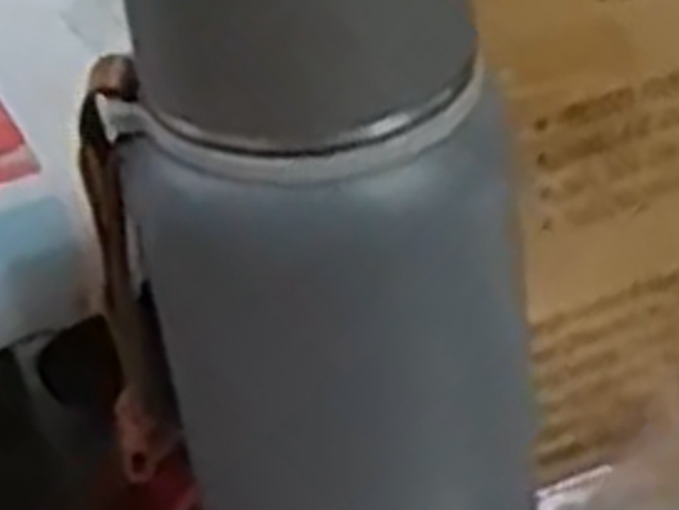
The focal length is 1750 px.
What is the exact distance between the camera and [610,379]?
1.721 ft

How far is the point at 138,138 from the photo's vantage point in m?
0.358

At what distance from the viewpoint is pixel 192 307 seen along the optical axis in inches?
15.18

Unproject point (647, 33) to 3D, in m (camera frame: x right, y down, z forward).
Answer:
(0.082, -0.059, 0.461)

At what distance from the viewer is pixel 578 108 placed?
462 mm

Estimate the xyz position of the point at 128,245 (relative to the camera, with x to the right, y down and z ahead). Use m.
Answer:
(-0.045, -0.002, 0.384)

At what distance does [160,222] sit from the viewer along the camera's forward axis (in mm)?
368

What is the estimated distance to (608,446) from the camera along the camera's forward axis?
53.8 cm

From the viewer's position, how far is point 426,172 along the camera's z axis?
349mm

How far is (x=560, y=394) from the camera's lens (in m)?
0.521

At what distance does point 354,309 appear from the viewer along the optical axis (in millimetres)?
374
